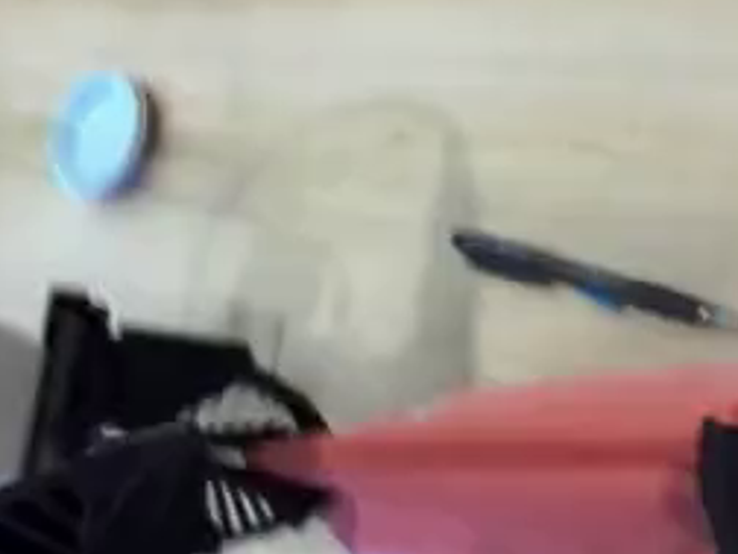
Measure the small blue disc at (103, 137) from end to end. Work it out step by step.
Physical size: about 8.3 cm
Opposite edges: (103, 71), (103, 203)
Apparent size = 203 - 71 = 132 px
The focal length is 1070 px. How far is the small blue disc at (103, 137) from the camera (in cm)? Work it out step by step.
Distance = focal length * physical size / apparent size = 1070 * 8.3 / 132 = 67.3 cm
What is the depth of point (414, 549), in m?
0.453
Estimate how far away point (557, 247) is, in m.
0.479
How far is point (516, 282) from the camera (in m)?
0.488
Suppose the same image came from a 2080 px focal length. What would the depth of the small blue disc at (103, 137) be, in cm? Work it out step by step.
Distance = focal length * physical size / apparent size = 2080 * 8.3 / 132 = 130.8 cm
